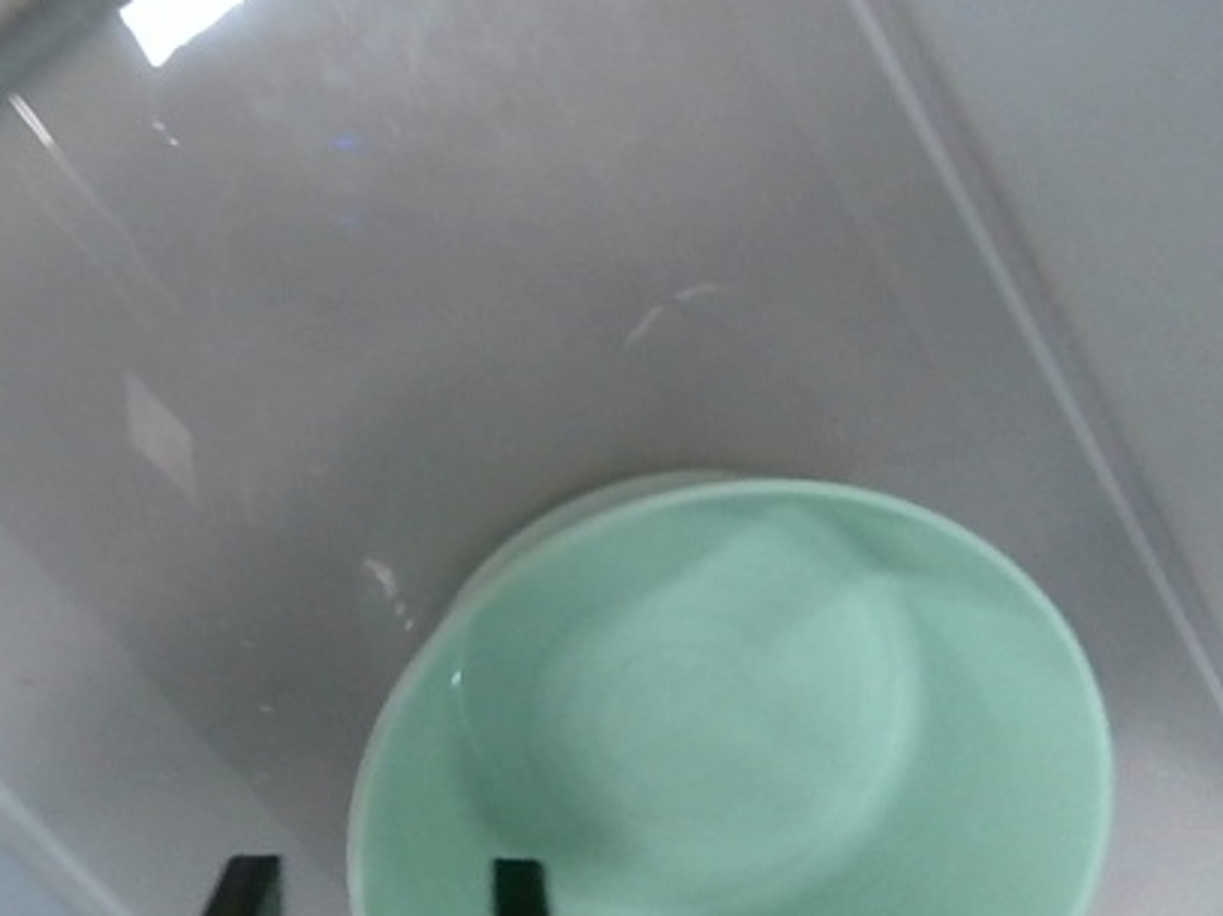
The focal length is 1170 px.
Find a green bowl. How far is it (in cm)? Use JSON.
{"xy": [766, 769], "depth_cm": 23.0}
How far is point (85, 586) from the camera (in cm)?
20.8
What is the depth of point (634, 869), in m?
0.24
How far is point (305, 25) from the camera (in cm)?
18.2
